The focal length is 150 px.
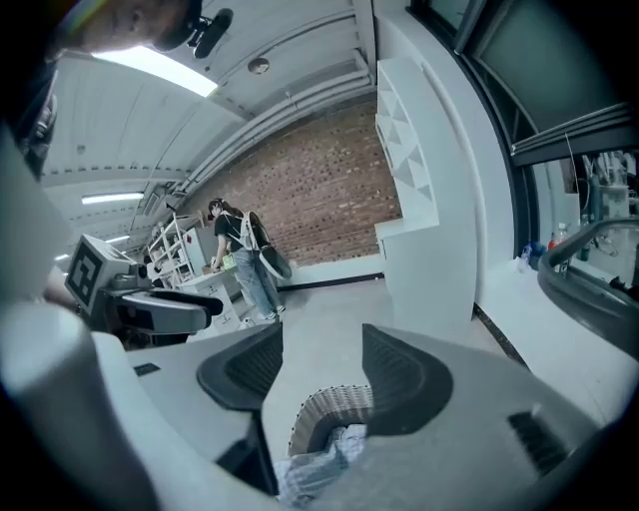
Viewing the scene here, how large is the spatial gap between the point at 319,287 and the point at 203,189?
322.5cm

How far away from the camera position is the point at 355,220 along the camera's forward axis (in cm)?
194.6

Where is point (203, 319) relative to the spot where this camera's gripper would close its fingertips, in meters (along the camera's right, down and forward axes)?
(-0.108, 0.016, 0.013)

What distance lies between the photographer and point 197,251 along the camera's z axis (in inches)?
88.94

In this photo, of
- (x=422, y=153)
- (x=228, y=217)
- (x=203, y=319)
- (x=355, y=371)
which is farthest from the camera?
(x=228, y=217)

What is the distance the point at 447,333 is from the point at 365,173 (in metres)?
1.876

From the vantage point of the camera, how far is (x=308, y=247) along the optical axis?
226.0 cm

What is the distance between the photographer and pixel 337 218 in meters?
2.013

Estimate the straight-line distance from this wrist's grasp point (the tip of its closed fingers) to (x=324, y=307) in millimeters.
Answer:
1712

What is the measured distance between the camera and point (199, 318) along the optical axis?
116 millimetres

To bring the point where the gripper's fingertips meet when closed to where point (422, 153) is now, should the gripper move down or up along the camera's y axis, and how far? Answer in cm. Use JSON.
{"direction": "up", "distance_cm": 59.9}

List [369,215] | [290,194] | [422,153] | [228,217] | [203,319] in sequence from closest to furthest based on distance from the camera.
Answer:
[203,319] → [422,153] → [228,217] → [369,215] → [290,194]

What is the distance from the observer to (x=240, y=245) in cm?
158.1

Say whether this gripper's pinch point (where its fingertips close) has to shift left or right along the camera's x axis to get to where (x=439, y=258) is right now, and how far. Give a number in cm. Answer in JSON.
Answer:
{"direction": "right", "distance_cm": 72.5}

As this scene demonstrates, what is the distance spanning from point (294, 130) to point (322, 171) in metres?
0.820

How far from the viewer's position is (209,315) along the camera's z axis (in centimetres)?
12.6

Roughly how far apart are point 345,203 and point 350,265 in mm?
874

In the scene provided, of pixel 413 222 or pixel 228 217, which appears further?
pixel 228 217

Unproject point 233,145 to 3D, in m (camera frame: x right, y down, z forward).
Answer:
(-1.367, -1.666, 1.902)

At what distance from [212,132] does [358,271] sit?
10.560ft

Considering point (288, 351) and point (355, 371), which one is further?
point (288, 351)

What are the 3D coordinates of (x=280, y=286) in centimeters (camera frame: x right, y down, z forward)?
(-69.8, 64.8, 257.0)

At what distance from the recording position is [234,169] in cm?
233.2

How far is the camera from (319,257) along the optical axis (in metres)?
2.245

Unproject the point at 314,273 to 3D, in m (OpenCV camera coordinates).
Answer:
(-0.086, 0.368, 2.315)

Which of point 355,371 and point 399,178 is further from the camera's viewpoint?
point 399,178

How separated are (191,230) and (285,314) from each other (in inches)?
87.78
